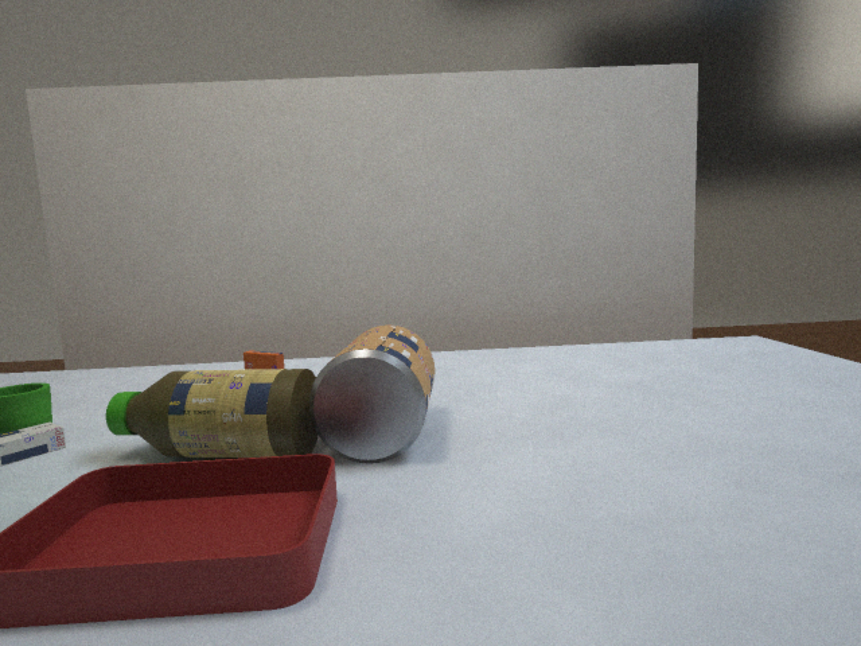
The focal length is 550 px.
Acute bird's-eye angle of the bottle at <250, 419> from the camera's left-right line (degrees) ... 7
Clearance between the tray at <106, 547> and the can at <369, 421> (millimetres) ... 36
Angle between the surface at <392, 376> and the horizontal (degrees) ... 90
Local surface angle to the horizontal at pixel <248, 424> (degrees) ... 87
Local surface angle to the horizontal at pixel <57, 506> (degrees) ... 90
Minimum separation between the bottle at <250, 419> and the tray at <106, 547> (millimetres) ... 30
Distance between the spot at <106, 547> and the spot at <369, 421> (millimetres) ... 148
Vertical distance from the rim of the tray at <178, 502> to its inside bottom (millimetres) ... 21
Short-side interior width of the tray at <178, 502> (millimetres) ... 99
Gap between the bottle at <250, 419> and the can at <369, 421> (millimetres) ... 5
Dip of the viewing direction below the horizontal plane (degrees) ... 8
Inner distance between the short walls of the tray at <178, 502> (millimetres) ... 132
